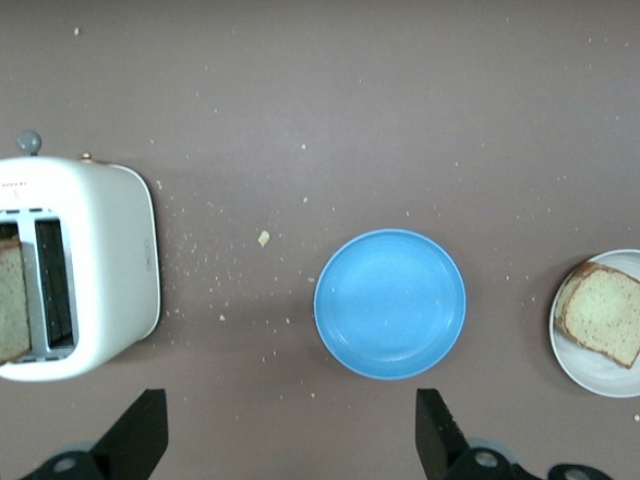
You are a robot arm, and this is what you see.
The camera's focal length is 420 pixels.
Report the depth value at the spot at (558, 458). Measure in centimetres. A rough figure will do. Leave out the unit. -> 59
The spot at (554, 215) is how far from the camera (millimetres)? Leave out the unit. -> 563
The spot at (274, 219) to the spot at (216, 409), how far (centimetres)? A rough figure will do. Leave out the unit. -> 27
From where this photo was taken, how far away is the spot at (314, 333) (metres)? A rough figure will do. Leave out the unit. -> 0.57
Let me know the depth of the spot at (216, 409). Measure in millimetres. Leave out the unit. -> 581
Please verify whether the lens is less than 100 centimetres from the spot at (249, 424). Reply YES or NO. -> YES.
